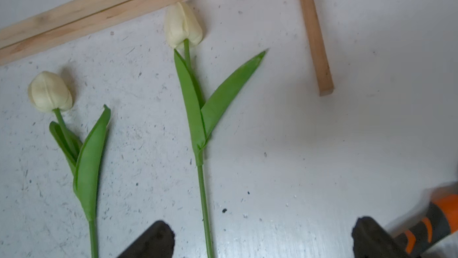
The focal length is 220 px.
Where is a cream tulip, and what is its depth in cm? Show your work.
Position in the image: (182, 27)
Endpoints: (164, 26), (198, 22)
Size in pixels = √((198 − 164)² + (26 − 22)²) = 34 px
Real size ≈ 3.5 cm
Depth = focal length × real size ÷ size in pixels = 220 × 3.5 ÷ 34 = 22.6 cm
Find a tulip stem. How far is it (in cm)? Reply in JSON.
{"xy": [92, 222], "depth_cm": 24.2}
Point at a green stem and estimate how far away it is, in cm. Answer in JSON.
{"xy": [199, 167], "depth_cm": 21.6}
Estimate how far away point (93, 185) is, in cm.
24.3
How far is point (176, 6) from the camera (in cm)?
22.1
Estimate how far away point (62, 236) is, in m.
0.255
